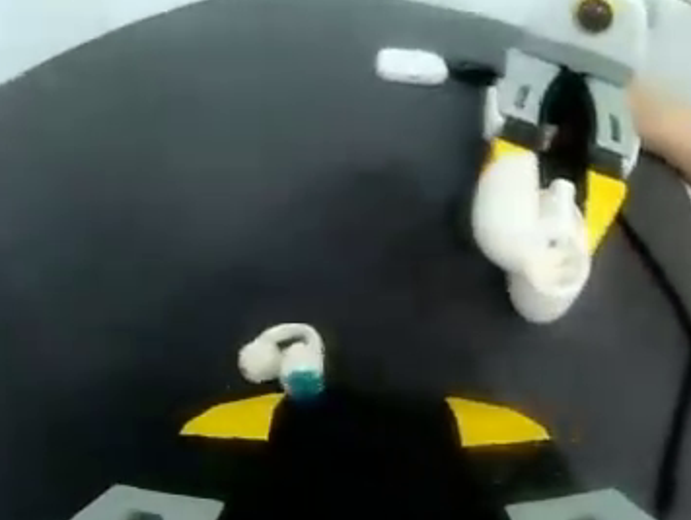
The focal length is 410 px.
Say the depth of the black table seen at x=82, y=238. Answer in inches. Digits only.
Answer: 6.8
Please compare the spot at pixel x=596, y=316 and the white earphone seen at x=283, y=359 and say which is nearer to the camera.
Answer: white earphone seen at x=283, y=359
Is the case seen at x=520, y=242 nearer than 10 in to the camera or not? True or false?
Answer: True.
Is the spot at pixel x=645, y=211 set back farther from the camera than the spot at pixel x=625, y=421? True or false?
Answer: True.
